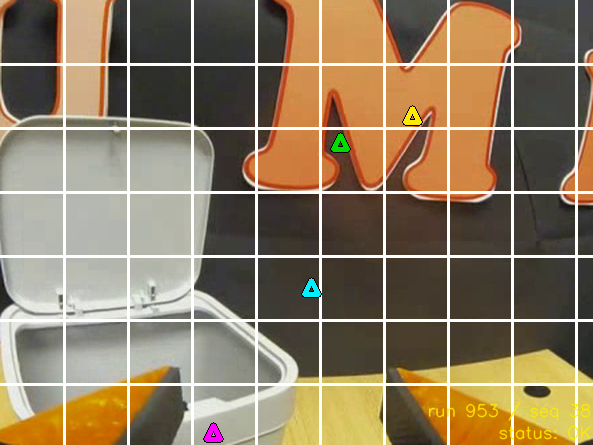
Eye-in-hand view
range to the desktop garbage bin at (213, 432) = 9.8 in.
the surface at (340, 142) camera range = 20.5 in.
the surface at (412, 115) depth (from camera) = 20.4 in.
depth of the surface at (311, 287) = 23.8 in.
